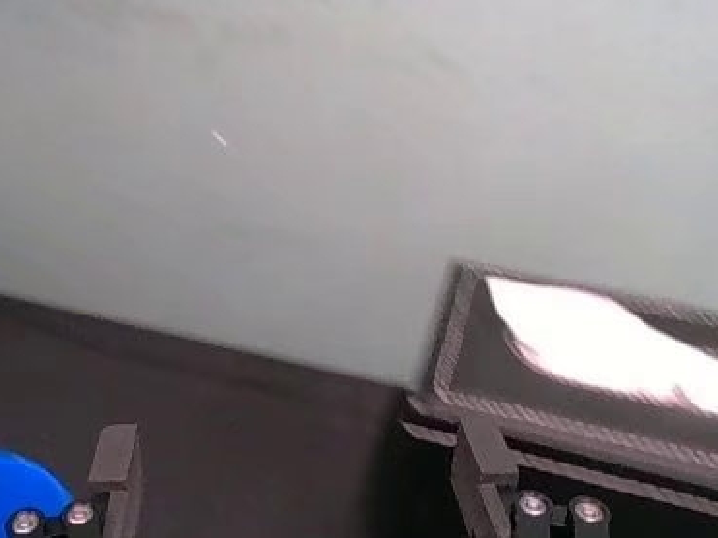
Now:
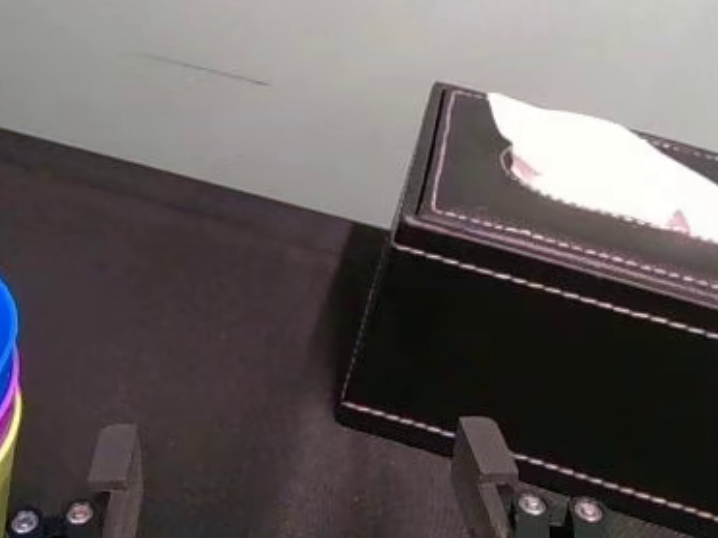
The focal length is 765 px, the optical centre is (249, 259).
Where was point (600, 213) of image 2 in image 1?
[600, 391]
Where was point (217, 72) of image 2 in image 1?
[275, 237]
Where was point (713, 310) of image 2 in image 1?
[704, 487]
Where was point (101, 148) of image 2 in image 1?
[173, 309]
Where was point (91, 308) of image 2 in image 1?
[153, 485]
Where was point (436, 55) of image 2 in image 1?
[477, 211]
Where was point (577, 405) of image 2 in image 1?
out of view
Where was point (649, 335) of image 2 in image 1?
[650, 510]
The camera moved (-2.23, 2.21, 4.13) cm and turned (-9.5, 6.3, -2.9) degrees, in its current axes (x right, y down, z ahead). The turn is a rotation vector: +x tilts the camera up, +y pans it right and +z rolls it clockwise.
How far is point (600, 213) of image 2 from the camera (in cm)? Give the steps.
Match in image 1: (600, 391)
Lens distortion: small
Without the rotation = (600, 391) rotated by (9.5, -6.3, 2.9) degrees = (494, 274)
Disparity in x = 494 - 600 = -106 px
Pixels from centre = 494 - 249 = 245 px
Depth = (focal length * move right - pixels from centre * move ahead) / disparity = (765 * (-2.23) - 245 * 4.13) / (-106) = (-1705.95 - 1011.85) / (-106) = -2717.8 / (-106) = 25.6 cm
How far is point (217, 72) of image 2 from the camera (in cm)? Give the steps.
Match in image 1: (275, 237)
Lens distortion: small
Without the rotation = (275, 237) rotated by (9.5, -6.3, 2.9) degrees = (195, 107)
Disparity in y = 107 - 72 = 35 px
Pixels from centre = 107 - 259 = -152 px
Depth = (focal length * move down - pixels from centre * move ahead) / disparity = (765 * 2.21 - (-152) * 4.13) / 35 = (1690.65 - (-627.76)) / 35 = 2318.41 / 35 = 66.2 cm
